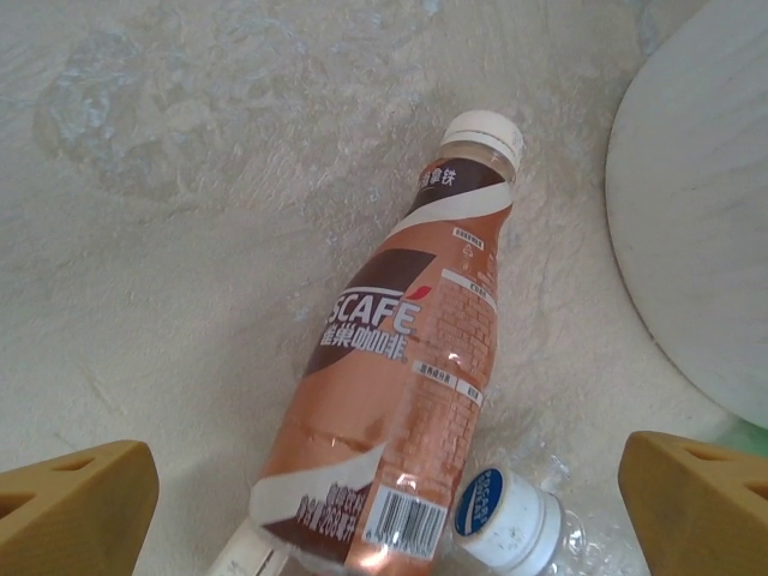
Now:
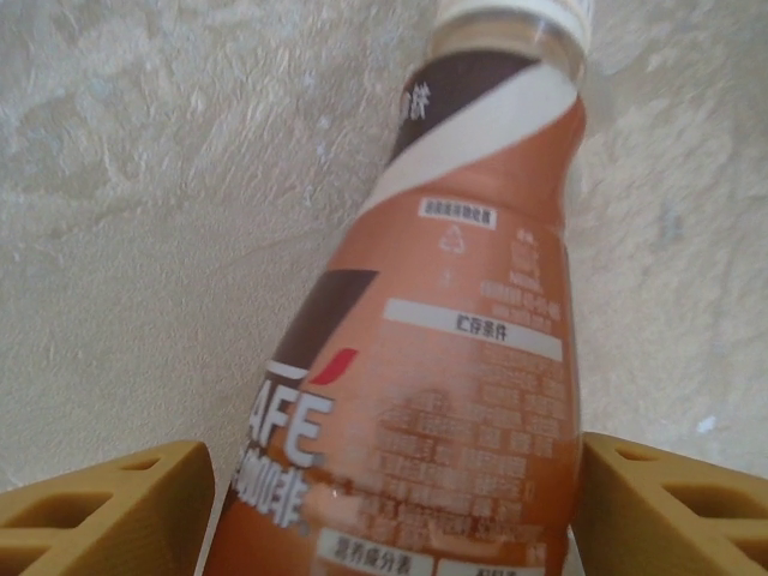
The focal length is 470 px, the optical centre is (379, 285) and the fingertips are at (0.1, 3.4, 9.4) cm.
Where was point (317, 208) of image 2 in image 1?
[307, 216]
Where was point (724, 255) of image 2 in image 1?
[543, 257]
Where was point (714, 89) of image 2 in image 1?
[535, 165]
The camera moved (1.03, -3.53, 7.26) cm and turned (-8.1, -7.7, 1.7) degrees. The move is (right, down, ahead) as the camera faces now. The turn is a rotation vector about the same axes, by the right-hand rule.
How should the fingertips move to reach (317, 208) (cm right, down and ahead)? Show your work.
In image 1: (307, 216)
Lens distortion: small
With the camera's turn undone = (307, 216) rotated by (8.1, 7.7, -1.7) degrees = (367, 149)
Parallax in y = 149 - 208 = -59 px
Pixels from centre = 149 - 285 = -136 px
Depth = (focal length * move down - pixels from centre * move ahead) / parallax = (470 * (-3.53) - (-136) * 7.26) / (-59) = (-1659.1 - (-987.36)) / (-59) = -671.74 / (-59) = 11.4 cm
Right of the camera = (x - centre x) * depth / focal length = (317 - 379) * 11.4 / 470 = -1.5 cm
Down from the camera = (y - centre y) * depth / focal length = (208 - 285) * 11.4 / 470 = -1.9 cm
Offset = (right, down, depth) - fingertips = (-1.5, -1.9, 11.4) - (0.1, 3.4, 9.4) = (-1.6, -5.3, 2.0) cm
Would the fingertips close on that exact spot? no
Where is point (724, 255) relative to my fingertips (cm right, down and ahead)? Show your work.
In image 1: (543, 257)
Lens distortion: small
With the camera's turn undone = (543, 257) rotated by (8.1, 7.7, -1.7) degrees = (620, 179)
Parallax in x = 620 - 724 = -104 px
Pixels from centre = 620 - 379 = 241 px
Depth = (focal length * move right - pixels from centre * move ahead) / parallax = (470 * 1.03 - 241 * 7.26) / (-104) = (484.1 - 1749.66) / (-104) = -1265.56 / (-104) = 12.2 cm
Right of the camera = (x - centre x) * depth / focal length = (724 - 379) * 12.2 / 470 = 9.0 cm
Down from the camera = (y - centre y) * depth / focal length = (255 - 285) * 12.2 / 470 = -0.8 cm
Offset = (right, down, depth) - fingertips = (9.0, -0.8, 12.2) - (0.1, 3.4, 9.4) = (8.9, -4.2, 2.8) cm
Would the fingertips close on that exact spot? no
